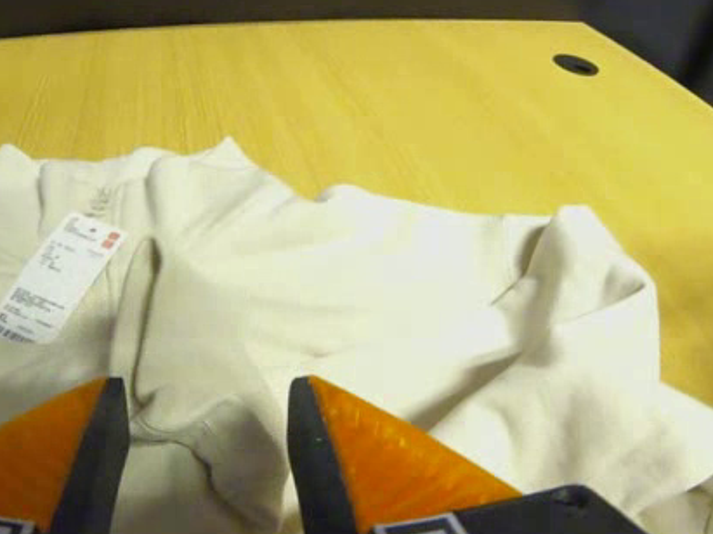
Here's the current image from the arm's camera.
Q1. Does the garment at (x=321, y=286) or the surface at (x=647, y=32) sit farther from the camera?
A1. It would be the surface at (x=647, y=32).

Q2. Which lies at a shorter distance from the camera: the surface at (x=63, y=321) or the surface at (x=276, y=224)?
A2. It looks like the surface at (x=63, y=321) is nearer.

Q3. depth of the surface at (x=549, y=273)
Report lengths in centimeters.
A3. The surface at (x=549, y=273) sits about 27.1cm away.

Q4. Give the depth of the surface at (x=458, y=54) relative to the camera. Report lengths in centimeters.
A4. About 51.3cm from the camera.

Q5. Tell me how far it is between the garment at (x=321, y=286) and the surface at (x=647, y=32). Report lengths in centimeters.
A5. Somewhere around 71.9cm.

